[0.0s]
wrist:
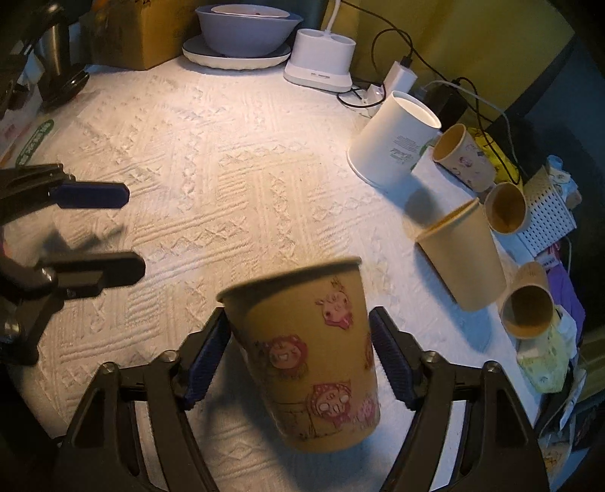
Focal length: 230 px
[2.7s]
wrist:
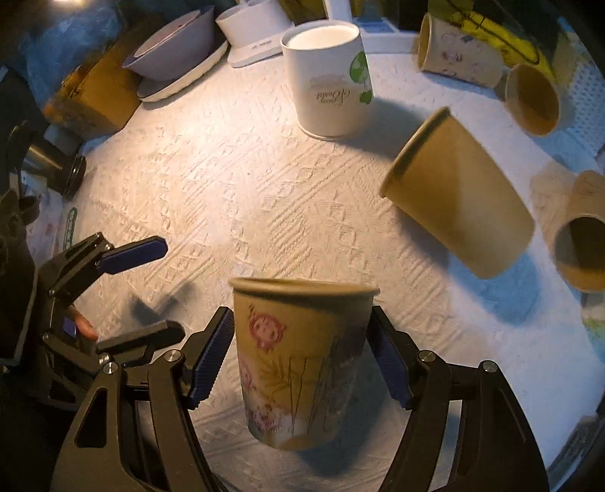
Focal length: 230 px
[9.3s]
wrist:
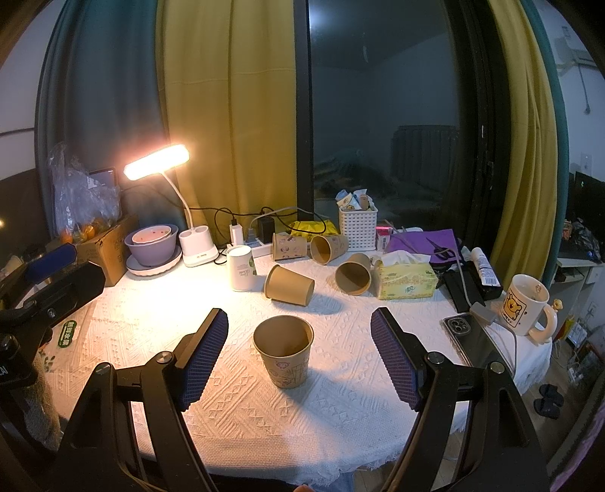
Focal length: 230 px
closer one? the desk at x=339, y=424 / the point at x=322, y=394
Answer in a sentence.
The nearer one is the desk at x=339, y=424.
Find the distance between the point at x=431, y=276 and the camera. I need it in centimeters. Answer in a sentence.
Its depth is about 39.8 centimeters.
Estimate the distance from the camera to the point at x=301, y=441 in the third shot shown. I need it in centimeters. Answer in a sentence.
The depth is 19.9 centimeters.
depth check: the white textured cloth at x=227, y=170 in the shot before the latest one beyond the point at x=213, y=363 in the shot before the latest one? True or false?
true
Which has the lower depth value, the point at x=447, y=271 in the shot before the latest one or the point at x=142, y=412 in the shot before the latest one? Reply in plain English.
Closer: the point at x=447, y=271 in the shot before the latest one
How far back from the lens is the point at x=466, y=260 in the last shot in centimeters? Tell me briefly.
46.2 centimeters from the camera.
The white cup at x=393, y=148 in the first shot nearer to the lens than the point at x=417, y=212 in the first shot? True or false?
true
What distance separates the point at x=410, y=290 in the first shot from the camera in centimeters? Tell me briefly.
About 17.2 centimeters from the camera.
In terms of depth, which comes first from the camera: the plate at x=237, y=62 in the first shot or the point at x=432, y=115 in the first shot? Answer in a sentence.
The nearer one is the point at x=432, y=115 in the first shot.
